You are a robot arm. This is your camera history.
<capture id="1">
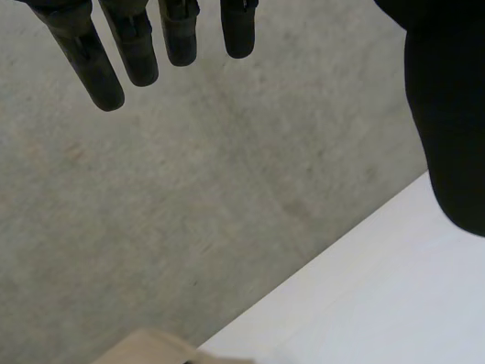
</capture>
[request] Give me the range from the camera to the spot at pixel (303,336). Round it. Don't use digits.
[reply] fifty centimetres
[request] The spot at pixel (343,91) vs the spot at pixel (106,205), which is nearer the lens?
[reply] the spot at pixel (106,205)
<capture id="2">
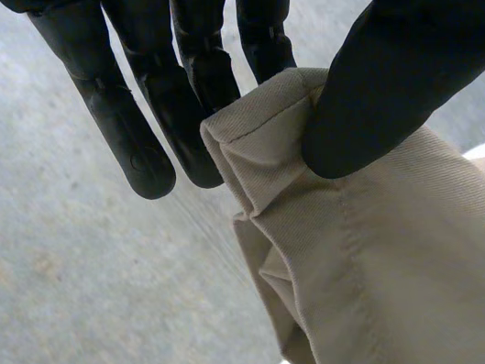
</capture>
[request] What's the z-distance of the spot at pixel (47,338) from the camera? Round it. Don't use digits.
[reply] fifty-seven centimetres
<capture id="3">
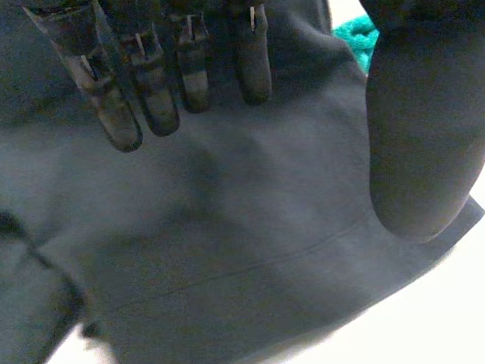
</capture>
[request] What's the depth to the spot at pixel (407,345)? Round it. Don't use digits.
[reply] twenty-two centimetres
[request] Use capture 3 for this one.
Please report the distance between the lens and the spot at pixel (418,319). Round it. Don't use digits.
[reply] twenty-three centimetres
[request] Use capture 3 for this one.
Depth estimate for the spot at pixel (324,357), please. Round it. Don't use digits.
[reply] twenty-three centimetres
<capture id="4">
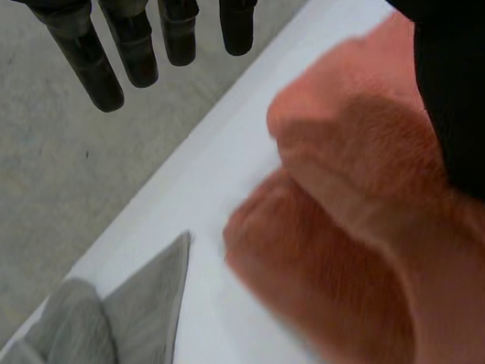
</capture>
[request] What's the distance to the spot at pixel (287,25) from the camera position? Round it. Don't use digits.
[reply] sixty-six centimetres
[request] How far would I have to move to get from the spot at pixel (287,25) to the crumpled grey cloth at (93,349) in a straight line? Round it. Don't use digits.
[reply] sixty-one centimetres
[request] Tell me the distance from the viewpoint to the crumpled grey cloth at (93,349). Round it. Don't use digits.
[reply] twenty-four centimetres
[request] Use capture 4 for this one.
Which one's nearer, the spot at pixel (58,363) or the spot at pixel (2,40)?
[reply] the spot at pixel (58,363)
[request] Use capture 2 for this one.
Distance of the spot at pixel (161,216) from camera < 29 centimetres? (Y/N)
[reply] N
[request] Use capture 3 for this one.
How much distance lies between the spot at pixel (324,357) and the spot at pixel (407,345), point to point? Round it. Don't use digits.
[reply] five centimetres
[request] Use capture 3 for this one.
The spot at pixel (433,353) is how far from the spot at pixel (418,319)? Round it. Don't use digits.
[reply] two centimetres
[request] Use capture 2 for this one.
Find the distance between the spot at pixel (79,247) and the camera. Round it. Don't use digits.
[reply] sixty-one centimetres
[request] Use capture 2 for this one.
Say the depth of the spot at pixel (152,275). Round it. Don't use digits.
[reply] sixty-four centimetres
